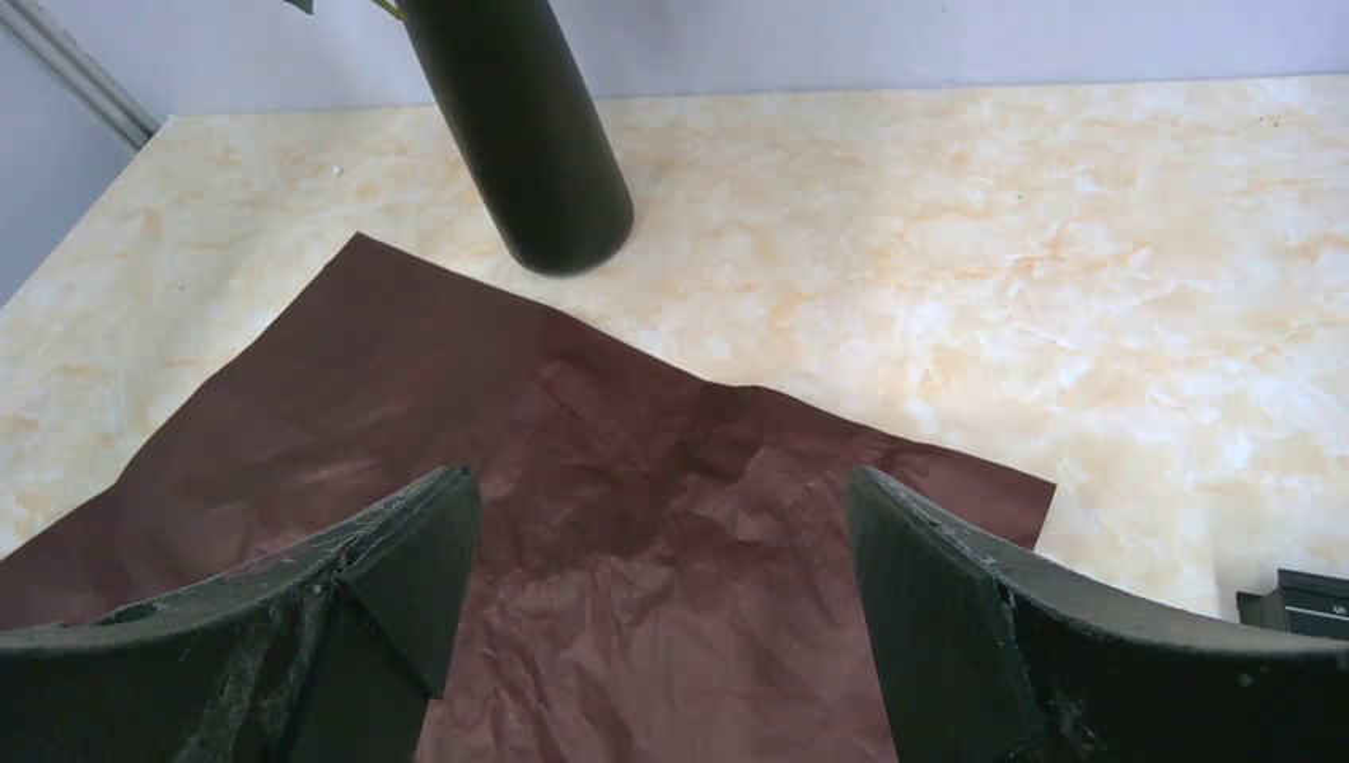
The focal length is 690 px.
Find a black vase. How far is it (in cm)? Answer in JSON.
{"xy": [489, 43], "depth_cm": 37.2}
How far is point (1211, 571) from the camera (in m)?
0.315
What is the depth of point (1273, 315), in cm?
37.4
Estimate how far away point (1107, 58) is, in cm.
47.9
